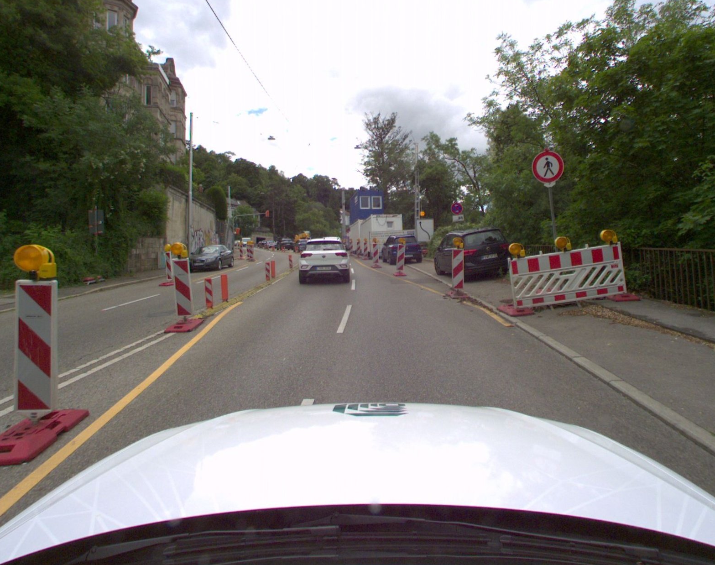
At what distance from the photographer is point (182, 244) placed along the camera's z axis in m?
28.6

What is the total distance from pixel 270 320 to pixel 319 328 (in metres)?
1.34

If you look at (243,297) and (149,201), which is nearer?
(243,297)

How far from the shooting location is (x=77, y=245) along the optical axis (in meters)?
18.2

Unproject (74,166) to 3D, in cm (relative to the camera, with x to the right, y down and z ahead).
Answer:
(-1178, -481, 1821)

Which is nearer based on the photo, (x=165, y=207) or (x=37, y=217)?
(x=37, y=217)

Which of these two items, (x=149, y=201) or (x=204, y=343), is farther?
(x=149, y=201)

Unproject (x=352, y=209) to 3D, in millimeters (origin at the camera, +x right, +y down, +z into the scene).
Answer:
(-414, -7482, 45188)

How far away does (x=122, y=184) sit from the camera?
68.2ft

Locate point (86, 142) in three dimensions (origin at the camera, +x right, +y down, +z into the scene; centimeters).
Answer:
(-1146, -589, 1838)

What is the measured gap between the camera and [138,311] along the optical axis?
1035 cm

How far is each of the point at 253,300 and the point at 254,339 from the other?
454 cm

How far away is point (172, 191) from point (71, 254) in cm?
1027

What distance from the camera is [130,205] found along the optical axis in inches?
1001

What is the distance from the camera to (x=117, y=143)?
761 inches

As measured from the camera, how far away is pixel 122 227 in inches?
809

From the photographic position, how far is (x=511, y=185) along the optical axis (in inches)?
584

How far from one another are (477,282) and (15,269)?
644 inches

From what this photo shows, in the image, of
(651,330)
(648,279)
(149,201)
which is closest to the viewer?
(651,330)

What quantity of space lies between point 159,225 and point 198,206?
8.53 meters

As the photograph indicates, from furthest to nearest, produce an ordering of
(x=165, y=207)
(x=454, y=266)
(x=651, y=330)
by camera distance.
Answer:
(x=165, y=207)
(x=454, y=266)
(x=651, y=330)

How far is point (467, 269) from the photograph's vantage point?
13.7 m

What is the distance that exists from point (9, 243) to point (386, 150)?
3195 cm
